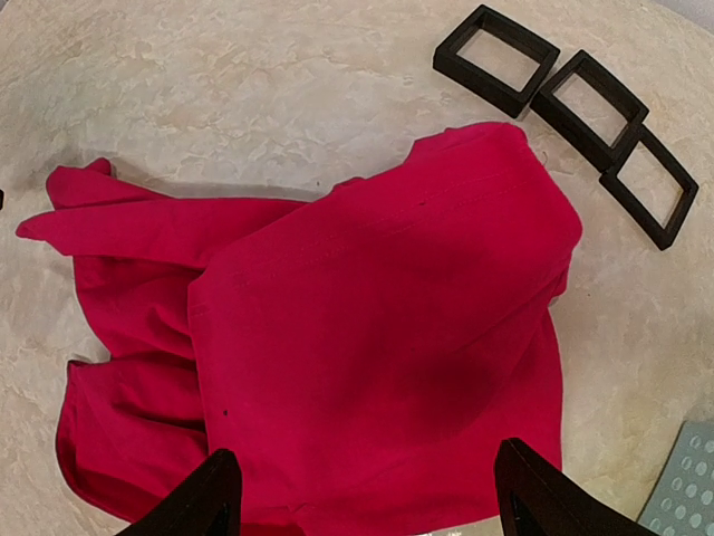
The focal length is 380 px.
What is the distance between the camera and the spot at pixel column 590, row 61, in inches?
Maybe 8.4 inches.
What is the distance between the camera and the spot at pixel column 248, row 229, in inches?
Approximately 8.0 inches.
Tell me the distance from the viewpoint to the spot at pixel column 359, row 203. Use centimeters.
It's 14.4 centimeters away.
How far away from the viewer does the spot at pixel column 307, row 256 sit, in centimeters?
15.6 centimeters.
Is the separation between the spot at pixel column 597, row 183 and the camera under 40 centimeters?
Yes
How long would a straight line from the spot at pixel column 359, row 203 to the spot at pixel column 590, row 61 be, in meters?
Best guess: 0.221 meters.
